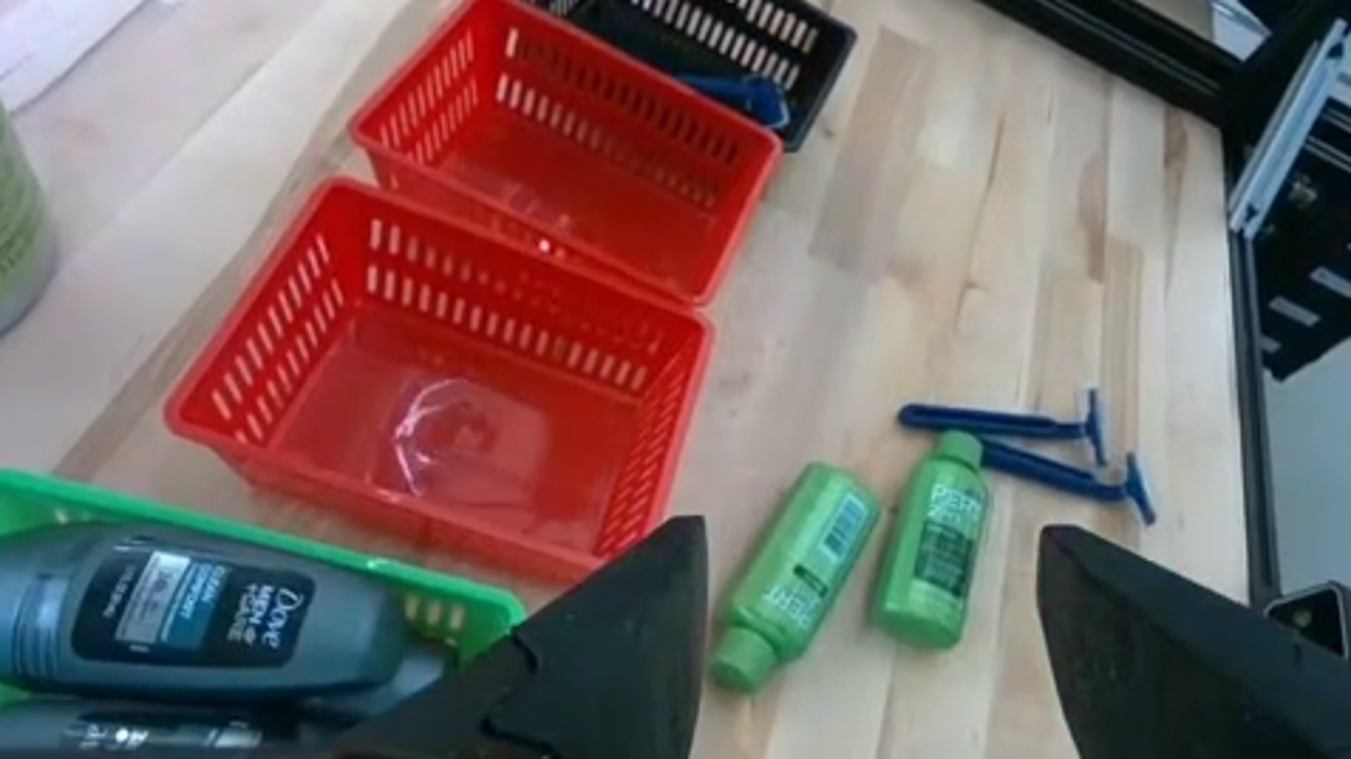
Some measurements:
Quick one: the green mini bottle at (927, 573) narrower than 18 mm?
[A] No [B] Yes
[A]
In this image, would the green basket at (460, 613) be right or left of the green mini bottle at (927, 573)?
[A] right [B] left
[B]
